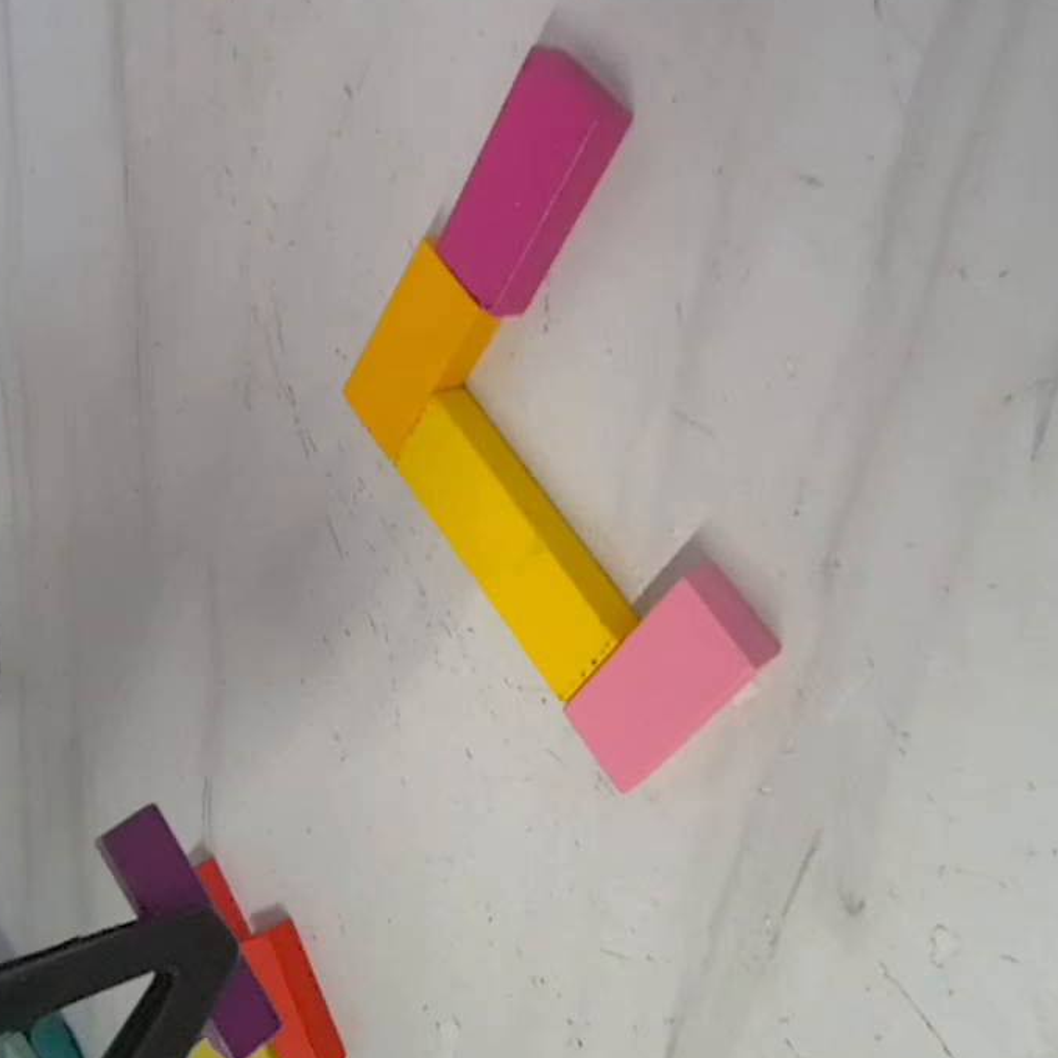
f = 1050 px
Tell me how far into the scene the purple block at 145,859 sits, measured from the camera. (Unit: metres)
roughly 0.254 metres
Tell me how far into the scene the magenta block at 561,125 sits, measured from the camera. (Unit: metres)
roughly 0.265 metres
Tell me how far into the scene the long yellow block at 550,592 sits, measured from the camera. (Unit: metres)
roughly 0.298 metres
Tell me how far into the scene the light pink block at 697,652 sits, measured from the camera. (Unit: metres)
roughly 0.270 metres
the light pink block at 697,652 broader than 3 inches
no
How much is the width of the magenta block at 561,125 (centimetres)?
roughly 3.2 centimetres
